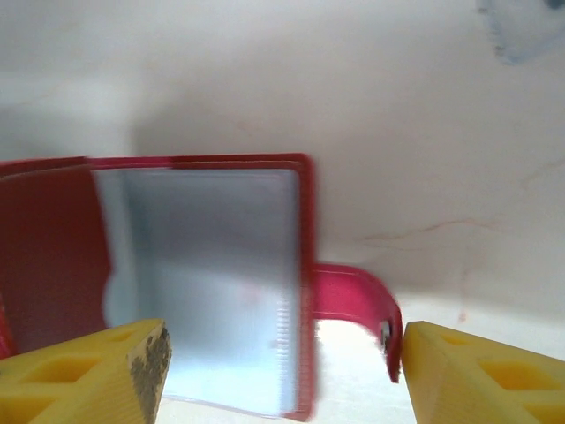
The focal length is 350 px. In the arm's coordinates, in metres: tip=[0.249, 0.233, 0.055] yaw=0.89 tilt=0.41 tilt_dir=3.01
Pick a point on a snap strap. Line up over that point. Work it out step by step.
Snap strap: pixel (353, 296)
Where the gripper would land: (308, 286)
Offset right in the image ≈ 0.017 m
Offset up in the image ≈ -0.003 m
Image right, in the arm's axes = (cos(yaw), sin(yaw)) = (cos(0.89), sin(0.89)) = (0.629, 0.777)
Image up, in the arm's axes = (-sin(yaw), cos(yaw)) = (-0.777, 0.629)
Move = offset right × image right + offset up × image up = 0.017 × (0.629, 0.777) + (-0.003) × (-0.777, 0.629) = (0.013, 0.011) m
Target = tip + move = (0.249, 0.233) + (0.013, 0.011) = (0.262, 0.244) m
Length of the move = √(0.013² + 0.011²) = 0.017 m
Already lined up (within 0.02 m)? 0.017 < 0.02, so yes
